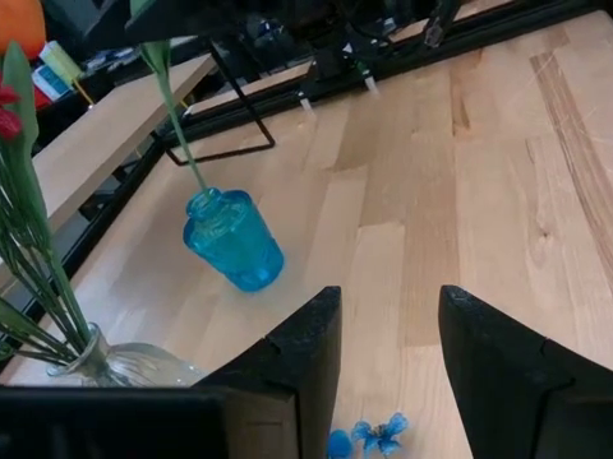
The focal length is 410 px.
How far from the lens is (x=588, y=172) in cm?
31.8

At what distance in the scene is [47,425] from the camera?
0.127 ft

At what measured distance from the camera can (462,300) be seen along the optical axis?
0.092 meters

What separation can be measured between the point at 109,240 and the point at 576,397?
0.672 m

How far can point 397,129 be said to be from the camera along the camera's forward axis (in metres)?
0.494

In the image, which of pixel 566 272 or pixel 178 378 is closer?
pixel 566 272

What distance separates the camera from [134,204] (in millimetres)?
691

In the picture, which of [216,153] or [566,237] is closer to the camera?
[566,237]

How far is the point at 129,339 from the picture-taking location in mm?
444

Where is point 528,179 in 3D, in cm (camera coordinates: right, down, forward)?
(19.3, -4.4, 34.3)

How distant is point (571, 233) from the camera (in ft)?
0.944

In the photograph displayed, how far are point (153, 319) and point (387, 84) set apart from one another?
433mm

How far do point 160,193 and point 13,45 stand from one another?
47.3 centimetres

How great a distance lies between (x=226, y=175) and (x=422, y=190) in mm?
317

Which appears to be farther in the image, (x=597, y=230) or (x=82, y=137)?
(x=82, y=137)

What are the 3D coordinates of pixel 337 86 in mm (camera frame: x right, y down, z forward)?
(48, -214, 615)

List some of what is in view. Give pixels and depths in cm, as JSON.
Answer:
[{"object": "blue vase", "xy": [233, 242], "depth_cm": 36.3}]

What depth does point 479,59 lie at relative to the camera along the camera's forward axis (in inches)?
20.56
